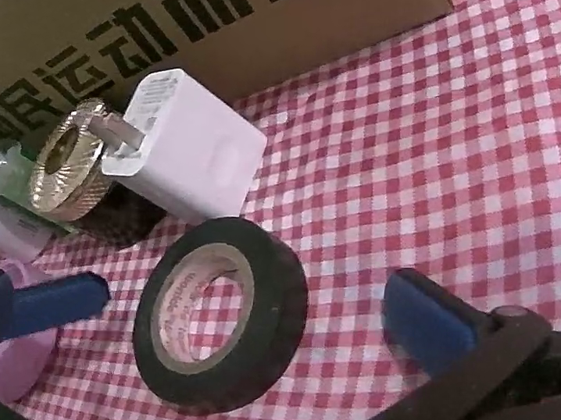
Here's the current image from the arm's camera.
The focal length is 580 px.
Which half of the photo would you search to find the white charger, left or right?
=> left
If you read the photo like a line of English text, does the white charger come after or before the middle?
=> before
